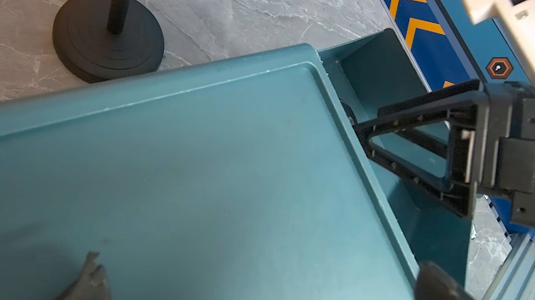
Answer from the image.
<question>Is the round-based stand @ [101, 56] leftward or rightward of the gripper? Answer in a sentence.</question>
<answer>With the gripper as reference, the round-based stand sits to the left.</answer>
<question>Find the distance between the round-based stand and the camera. (Unit: centimeters) Answer in a sentence.</question>
<answer>From the look of it, the round-based stand is 33.5 cm from the camera.</answer>
